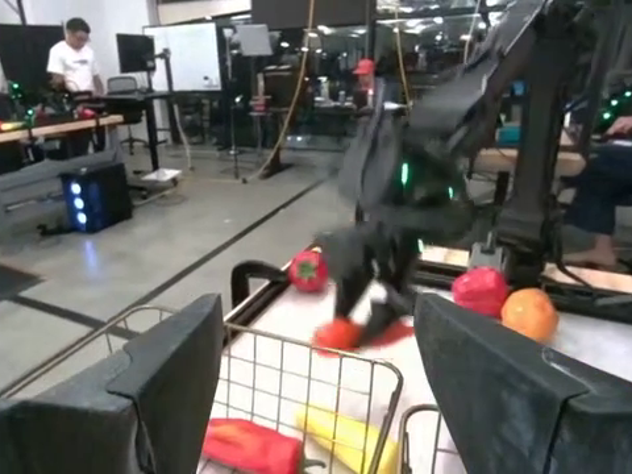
Seen from the camera, the spot at <16, 117> lies at a depth of 10.4 feet.
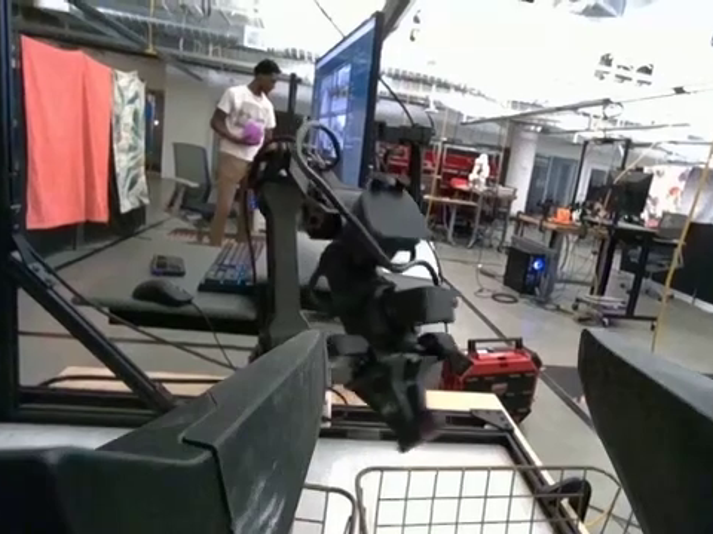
Seen from the camera, the spot at <704, 267> lies at a depth of 18.0 feet.
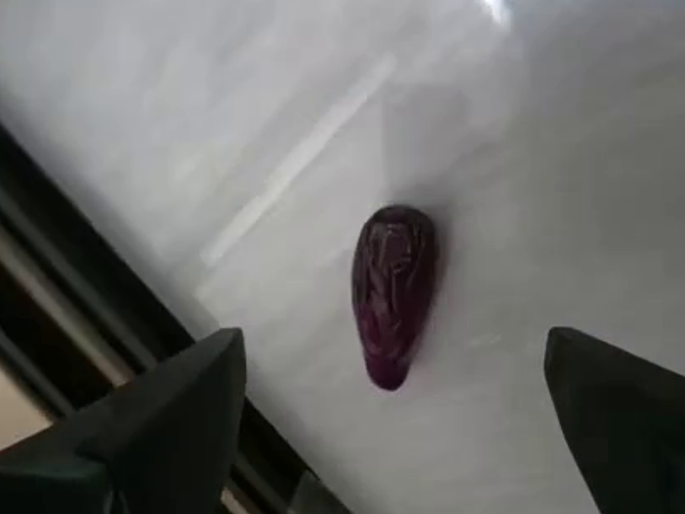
Seen from the camera, the spot at <560, 215> lies at a depth of 0.5 feet.
